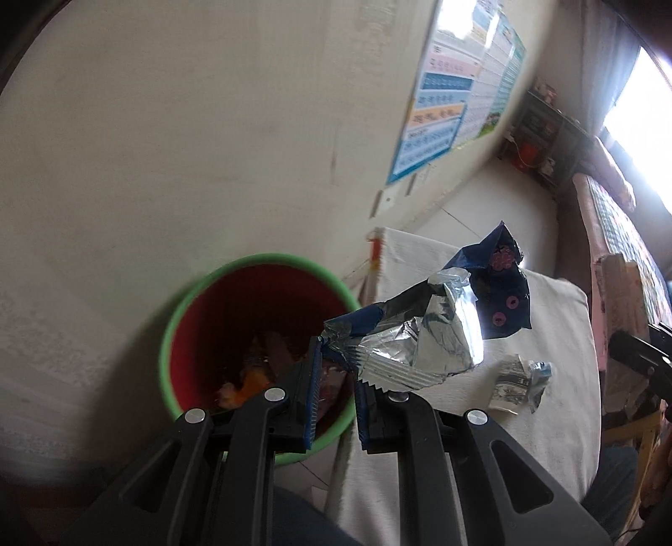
Measured in 3D, the distance from the surface at x=174, y=322 to the surface at x=234, y=191 is 17 centimetres.
As the crow flies, the surface at x=358, y=319 to the surface at x=164, y=268 is 26 centimetres.
Of the surface at x=468, y=227 and the surface at x=358, y=319, the more remote from the camera is the surface at x=468, y=227.
The surface at x=164, y=268 appears at a camera distance of 25 centimetres.
The surface at x=456, y=326 is at a depth of 8 centimetres.
The distance from the camera to the surface at x=174, y=322 is 26 centimetres.
From the lens, the surface at x=234, y=191 is about 27 centimetres away.
From the look of it, the surface at x=426, y=324 is 9 centimetres from the camera.
